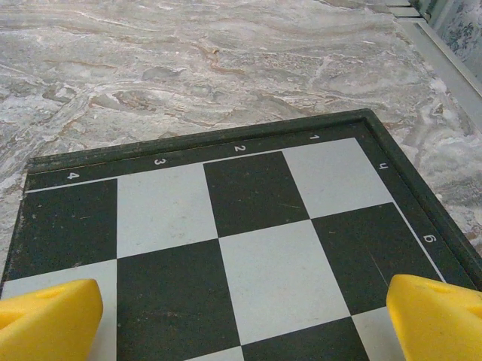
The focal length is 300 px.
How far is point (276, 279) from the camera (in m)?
0.109
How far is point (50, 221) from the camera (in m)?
0.121
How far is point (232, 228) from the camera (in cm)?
12.1
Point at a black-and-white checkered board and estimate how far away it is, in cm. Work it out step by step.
Position in the image: (263, 255)
Endpoints: (13, 248), (425, 248)
Apparent size = 425 - 13 = 412 px
Real size ≈ 16.4 cm
Depth = focal length * real size / apparent size = 300 * 16.4 / 412 = 11.9 cm
